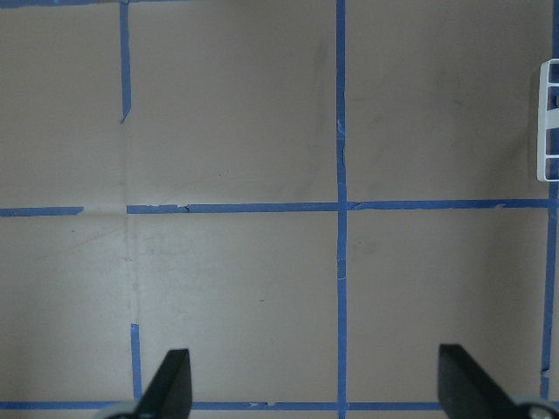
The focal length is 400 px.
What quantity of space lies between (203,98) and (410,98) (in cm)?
23.5

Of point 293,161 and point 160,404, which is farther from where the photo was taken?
point 293,161

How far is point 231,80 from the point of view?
458 millimetres

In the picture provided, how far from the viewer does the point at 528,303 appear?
0.468 m

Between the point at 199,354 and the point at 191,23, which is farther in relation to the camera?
the point at 199,354

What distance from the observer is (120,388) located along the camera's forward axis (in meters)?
0.489

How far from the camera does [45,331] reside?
486mm

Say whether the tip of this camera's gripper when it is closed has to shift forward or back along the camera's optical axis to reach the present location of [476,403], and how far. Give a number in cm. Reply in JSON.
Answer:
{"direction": "back", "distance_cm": 4.3}

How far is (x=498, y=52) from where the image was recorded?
0.448 metres

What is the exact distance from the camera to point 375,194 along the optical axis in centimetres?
46.4

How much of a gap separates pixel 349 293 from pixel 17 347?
408mm

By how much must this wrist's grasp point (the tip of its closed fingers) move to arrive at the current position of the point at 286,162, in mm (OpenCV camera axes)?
(-8, -111, 304)

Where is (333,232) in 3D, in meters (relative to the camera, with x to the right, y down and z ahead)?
(0.056, 0.030, 0.469)

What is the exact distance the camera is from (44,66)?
46.2 centimetres

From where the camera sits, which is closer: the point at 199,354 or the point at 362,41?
the point at 362,41

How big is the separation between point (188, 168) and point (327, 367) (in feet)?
0.940

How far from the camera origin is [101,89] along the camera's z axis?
462 mm

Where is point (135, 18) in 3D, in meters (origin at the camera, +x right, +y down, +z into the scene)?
(-0.168, -0.213, 0.455)

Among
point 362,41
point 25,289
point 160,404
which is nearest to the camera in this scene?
point 160,404

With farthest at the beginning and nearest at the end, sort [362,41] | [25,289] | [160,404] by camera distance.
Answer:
[25,289] > [362,41] > [160,404]

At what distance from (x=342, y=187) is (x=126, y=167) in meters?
0.252

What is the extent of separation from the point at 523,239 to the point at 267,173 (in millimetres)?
304

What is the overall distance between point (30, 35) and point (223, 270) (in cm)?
34.9

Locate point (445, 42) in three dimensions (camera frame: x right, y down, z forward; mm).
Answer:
(179, -183, 449)

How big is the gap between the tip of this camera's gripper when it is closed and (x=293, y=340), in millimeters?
335

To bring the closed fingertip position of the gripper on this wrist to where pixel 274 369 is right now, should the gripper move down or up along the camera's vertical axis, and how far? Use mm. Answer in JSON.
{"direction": "down", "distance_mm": 135}

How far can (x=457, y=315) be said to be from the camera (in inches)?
18.58
